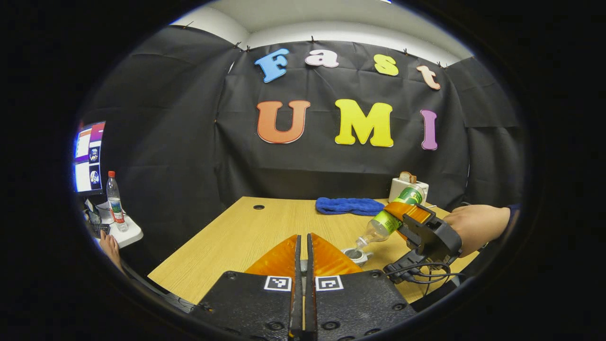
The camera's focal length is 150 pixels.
Point x=418, y=146 lies at roughly 28 inches from the camera.
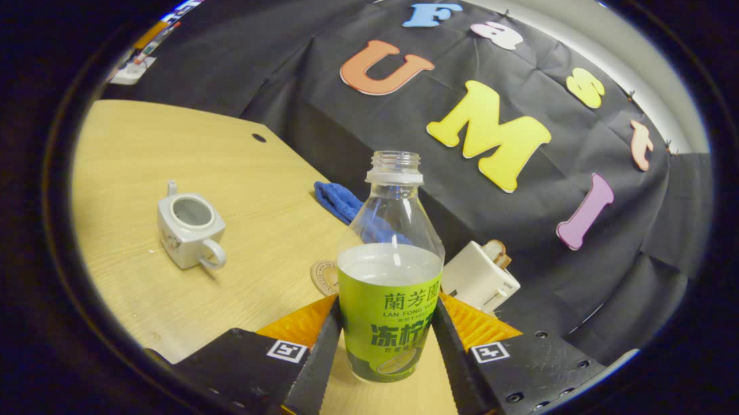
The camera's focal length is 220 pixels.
Point x=479, y=60 lies at roughly 24 inches from the camera.
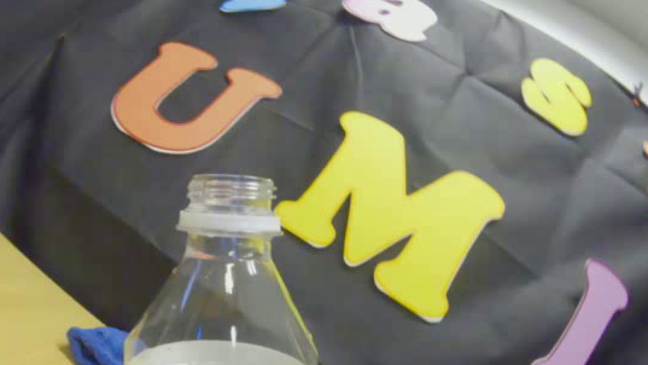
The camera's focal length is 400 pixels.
Point x=261, y=313 lies at roughly 4 inches from the camera.
